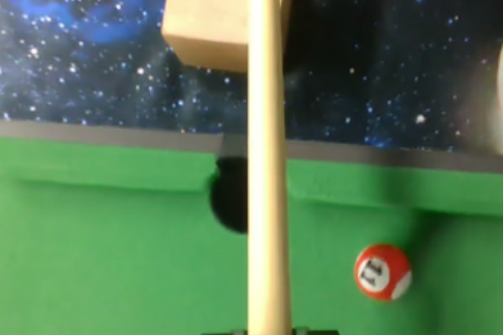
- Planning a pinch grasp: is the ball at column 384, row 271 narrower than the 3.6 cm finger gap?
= Yes
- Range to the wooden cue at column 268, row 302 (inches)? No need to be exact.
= 7
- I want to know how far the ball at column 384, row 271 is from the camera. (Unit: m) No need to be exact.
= 0.30
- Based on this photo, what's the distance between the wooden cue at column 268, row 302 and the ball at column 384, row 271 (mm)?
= 138
